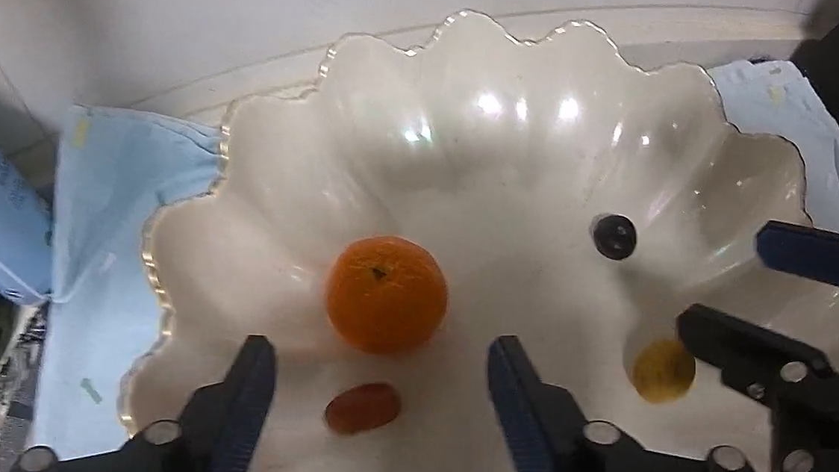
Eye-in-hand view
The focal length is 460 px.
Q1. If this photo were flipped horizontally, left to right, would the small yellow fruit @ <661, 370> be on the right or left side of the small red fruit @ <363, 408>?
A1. left

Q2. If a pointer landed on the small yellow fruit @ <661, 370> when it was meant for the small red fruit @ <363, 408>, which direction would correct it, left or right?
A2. left

